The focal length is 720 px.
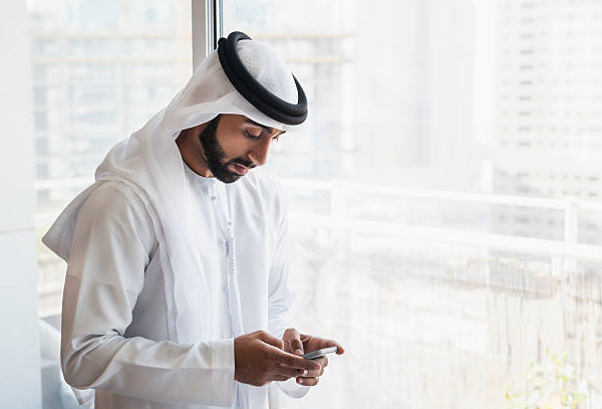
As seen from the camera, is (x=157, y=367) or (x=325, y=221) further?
(x=325, y=221)

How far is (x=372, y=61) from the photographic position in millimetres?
2018

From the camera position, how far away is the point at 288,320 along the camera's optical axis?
5.47ft

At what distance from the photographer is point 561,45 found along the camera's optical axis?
1.63m

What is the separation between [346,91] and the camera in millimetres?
2094

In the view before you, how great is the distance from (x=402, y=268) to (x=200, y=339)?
838 mm

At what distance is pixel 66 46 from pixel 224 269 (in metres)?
1.19

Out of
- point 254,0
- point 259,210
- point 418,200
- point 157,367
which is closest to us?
point 157,367

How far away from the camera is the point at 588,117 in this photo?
63.3 inches

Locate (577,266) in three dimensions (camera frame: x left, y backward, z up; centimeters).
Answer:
(-65, -169, -15)

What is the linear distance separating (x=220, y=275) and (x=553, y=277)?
83 cm

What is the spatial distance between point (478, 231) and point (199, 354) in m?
0.88

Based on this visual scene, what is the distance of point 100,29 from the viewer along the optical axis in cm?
237

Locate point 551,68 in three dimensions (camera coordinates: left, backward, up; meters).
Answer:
(-0.57, -1.65, 0.31)

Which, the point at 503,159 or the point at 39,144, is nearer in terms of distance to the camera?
the point at 503,159

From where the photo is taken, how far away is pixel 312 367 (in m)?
1.27

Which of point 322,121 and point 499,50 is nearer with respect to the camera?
point 499,50

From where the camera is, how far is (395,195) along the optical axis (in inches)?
78.9

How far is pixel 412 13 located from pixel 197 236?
2.95 ft

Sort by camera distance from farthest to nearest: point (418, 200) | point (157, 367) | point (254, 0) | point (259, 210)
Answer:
point (254, 0) > point (418, 200) > point (259, 210) > point (157, 367)

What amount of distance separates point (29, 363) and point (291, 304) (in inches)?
41.4

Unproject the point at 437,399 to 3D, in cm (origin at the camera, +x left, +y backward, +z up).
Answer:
(-39, -206, -56)

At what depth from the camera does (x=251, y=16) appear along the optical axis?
233 centimetres
